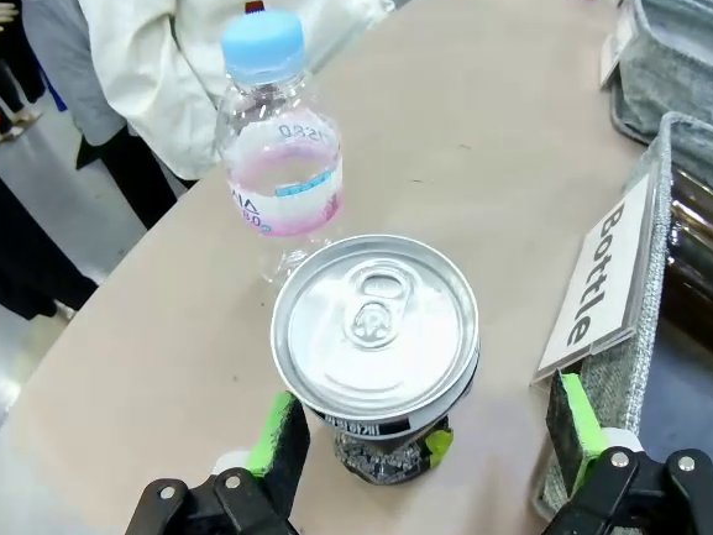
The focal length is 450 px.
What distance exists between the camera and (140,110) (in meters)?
0.487

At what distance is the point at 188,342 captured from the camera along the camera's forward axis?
26.6 centimetres

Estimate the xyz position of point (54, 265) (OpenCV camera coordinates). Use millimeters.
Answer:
(-847, -10, 1063)

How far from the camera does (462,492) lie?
198 millimetres

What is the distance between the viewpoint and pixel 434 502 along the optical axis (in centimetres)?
19.6

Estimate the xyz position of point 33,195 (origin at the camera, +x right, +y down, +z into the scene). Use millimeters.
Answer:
(-1768, -403, 1994)

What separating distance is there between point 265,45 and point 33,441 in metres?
0.280

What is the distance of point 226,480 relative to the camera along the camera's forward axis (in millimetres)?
92

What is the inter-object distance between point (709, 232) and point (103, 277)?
5.943 ft

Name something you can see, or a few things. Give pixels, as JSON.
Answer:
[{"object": "water bottle", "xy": [281, 176]}]

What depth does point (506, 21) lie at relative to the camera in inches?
20.36

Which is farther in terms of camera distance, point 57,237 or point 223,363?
point 57,237

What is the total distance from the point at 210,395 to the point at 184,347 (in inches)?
1.56

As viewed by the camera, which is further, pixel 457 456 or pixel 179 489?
pixel 457 456

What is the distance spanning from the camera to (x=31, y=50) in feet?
2.567

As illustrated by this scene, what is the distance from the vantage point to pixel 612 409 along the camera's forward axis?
0.463ft

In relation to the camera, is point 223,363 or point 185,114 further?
point 185,114

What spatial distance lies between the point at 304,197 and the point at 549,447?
17.4 cm
